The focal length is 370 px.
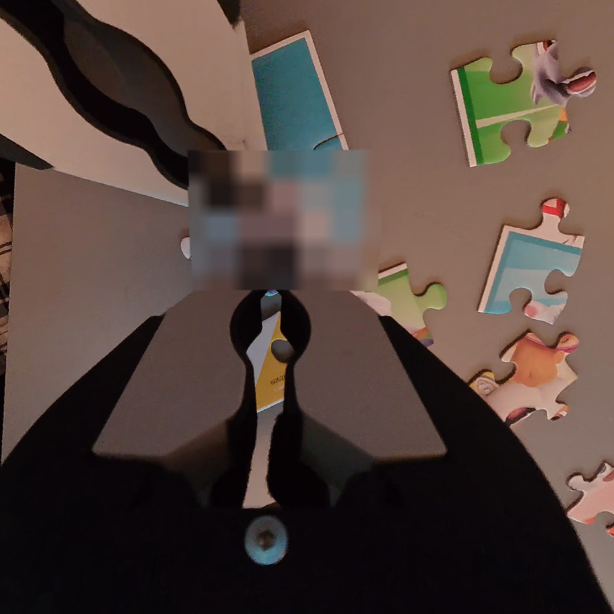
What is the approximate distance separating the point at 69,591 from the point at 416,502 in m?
0.05

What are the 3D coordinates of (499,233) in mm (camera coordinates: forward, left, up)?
(161, -78, 31)

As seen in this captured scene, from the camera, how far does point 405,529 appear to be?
0.06 metres

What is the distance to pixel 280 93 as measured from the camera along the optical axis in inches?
5.39

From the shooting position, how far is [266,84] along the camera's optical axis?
0.14 metres

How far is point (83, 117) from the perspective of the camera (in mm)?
86

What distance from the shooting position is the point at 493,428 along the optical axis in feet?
0.24

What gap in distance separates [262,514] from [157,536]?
0.01 meters

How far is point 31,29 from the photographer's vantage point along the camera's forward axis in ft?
0.23

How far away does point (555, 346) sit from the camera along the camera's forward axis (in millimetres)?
177

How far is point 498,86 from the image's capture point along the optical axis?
0.470 feet

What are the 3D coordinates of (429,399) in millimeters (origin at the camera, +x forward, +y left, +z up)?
(78, -23, -18)

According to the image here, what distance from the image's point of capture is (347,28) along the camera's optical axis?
13.3 cm

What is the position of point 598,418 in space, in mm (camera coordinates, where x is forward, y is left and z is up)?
(189, -131, -49)
